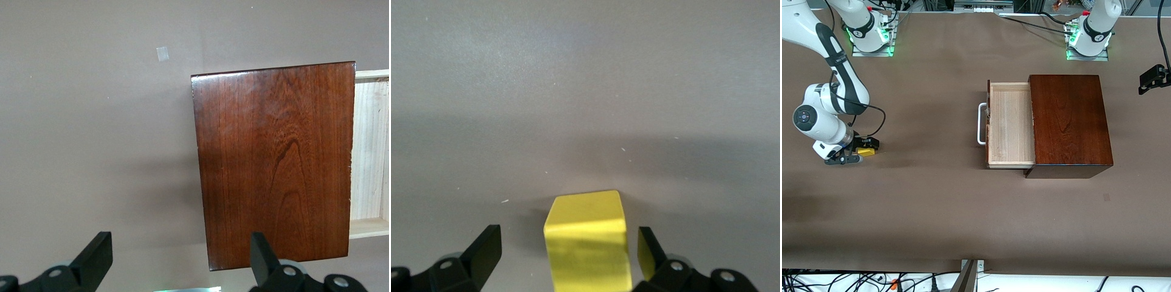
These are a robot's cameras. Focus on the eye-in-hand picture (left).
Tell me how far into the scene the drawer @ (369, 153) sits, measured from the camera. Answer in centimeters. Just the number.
48.7
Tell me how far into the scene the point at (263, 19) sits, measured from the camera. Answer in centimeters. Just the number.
54.1
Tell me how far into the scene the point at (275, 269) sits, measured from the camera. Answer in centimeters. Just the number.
11.0
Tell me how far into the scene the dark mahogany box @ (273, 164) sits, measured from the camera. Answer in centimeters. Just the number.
38.9
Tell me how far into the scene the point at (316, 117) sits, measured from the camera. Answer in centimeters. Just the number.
37.6
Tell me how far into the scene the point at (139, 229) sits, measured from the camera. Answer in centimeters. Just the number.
63.3
